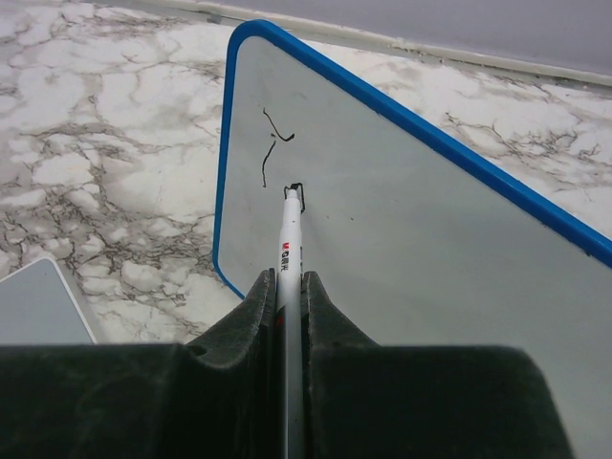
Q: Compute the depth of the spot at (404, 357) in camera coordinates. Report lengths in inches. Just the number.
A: 1.3
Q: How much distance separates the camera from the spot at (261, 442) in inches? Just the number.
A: 3.2
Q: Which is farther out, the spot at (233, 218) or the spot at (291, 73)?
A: spot at (233, 218)
